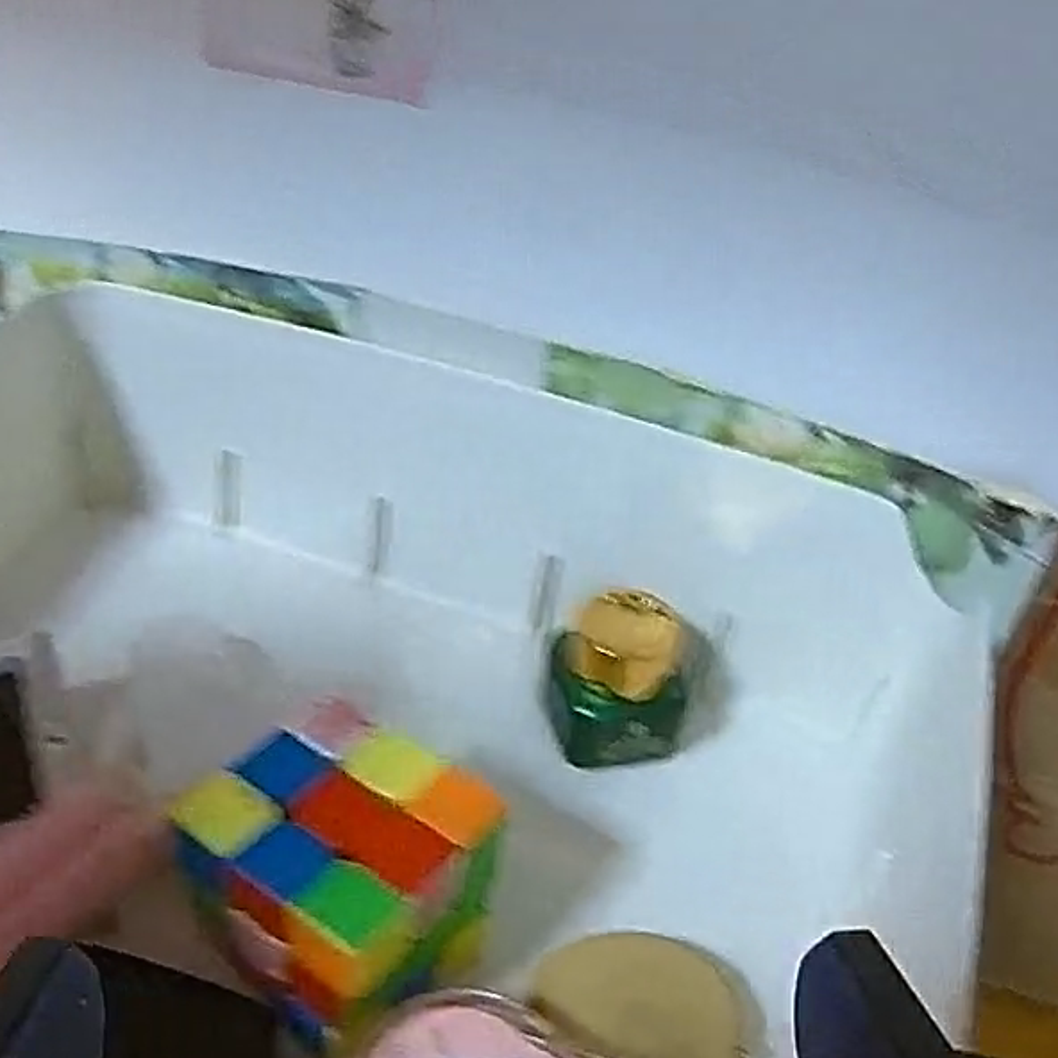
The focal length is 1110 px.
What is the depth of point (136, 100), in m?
0.307
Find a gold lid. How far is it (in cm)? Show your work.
Location: (629, 638)
Opposite edges: (577, 618), (677, 665)
Apparent span = √((677 - 577)² + (665 - 618)²) = 110 px
Actual span ≈ 3.2 cm
Distance = focal length × actual span / apparent span = 1110 × 3.2 / 110 = 32.3 cm
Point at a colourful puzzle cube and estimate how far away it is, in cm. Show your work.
Location: (342, 856)
Opposite edges: (229, 949), (479, 779)
Apparent span = √((479 - 229)² + (949 - 779)²) = 302 px
Actual span ≈ 6.9 cm
Distance = focal length × actual span / apparent span = 1110 × 6.9 / 302 = 25.4 cm
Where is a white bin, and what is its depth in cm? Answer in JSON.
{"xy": [124, 461], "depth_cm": 39.3}
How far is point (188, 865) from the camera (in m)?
0.241
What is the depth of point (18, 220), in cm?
35.0
